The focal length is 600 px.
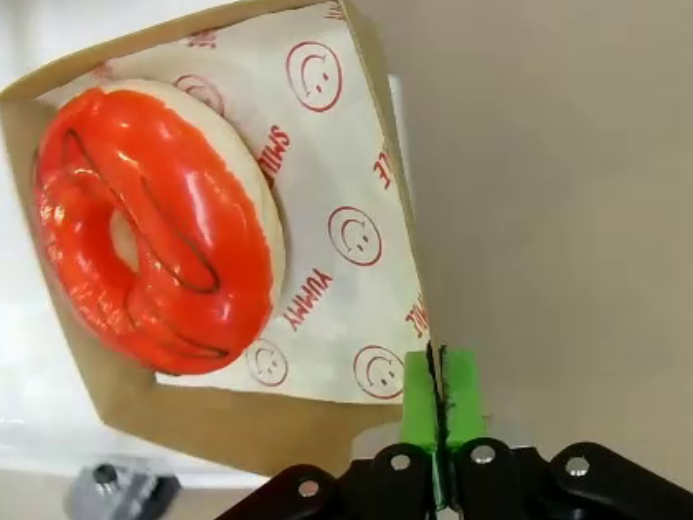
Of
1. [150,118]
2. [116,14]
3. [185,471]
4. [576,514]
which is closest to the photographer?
[576,514]

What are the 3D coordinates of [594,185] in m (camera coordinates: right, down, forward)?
(0.106, -0.031, 0.239)

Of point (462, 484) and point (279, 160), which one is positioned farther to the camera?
point (279, 160)

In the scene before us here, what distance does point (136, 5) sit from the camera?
217 mm

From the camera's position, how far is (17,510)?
0.343 m

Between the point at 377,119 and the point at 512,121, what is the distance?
0.353 feet

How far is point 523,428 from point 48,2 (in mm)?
300

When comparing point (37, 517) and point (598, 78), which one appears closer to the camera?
point (598, 78)

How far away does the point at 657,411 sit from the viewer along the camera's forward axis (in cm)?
28.1

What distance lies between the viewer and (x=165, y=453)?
278mm

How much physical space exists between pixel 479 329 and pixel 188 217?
0.531 feet

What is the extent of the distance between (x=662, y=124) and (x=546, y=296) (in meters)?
0.092

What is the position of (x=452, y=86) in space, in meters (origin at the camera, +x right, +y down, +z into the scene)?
(0.042, -0.068, 0.227)

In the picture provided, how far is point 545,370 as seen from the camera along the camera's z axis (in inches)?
10.78

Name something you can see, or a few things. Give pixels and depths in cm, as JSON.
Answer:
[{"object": "red donut", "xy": [155, 231], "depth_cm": 15.2}]

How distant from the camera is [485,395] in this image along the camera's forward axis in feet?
0.918

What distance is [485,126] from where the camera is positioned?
23.2cm

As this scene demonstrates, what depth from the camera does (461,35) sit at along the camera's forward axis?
219 millimetres
